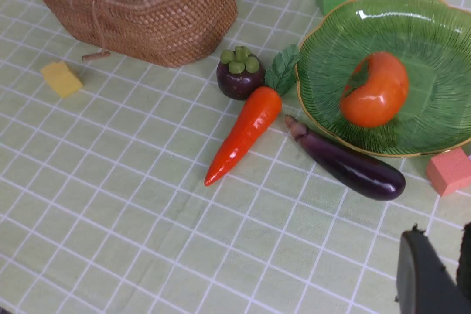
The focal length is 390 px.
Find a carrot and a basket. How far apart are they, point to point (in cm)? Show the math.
Carrot: at (260, 110), depth ≈ 47.6 cm
Basket: at (165, 32), depth ≈ 50.6 cm
Offset in the image plane ≈ 16.0 cm
Depth offset = 50.6 − 47.6 = 3.0 cm
Total distance = √(offset in the image plane² + depth offset²) = √(16.0² + 3.0²) = 16.3 cm
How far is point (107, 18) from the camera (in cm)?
50.6
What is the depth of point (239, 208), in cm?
46.6
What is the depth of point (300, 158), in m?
0.48
